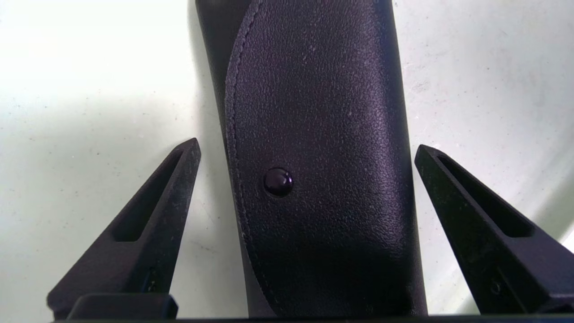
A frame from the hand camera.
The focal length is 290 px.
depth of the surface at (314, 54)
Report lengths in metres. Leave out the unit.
0.083
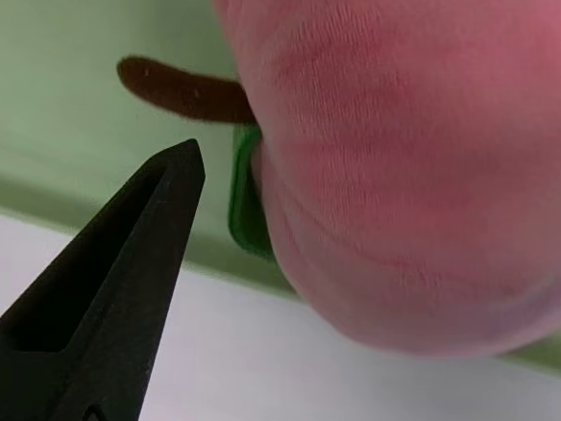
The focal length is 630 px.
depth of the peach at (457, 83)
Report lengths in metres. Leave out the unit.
0.096
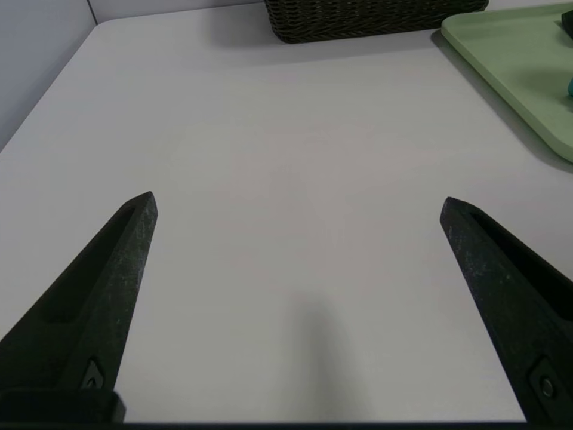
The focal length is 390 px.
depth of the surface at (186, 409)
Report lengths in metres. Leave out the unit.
0.167
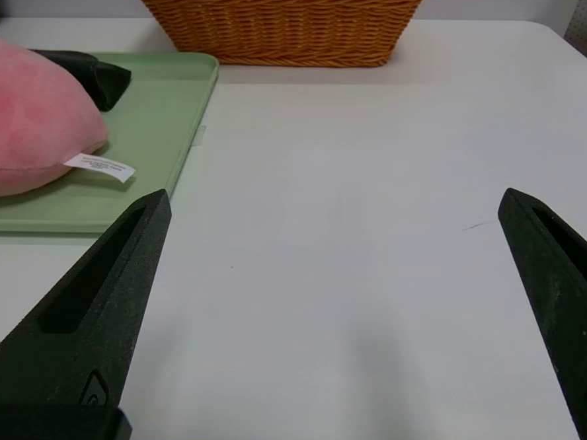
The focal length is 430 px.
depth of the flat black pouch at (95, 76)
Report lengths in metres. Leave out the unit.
0.358
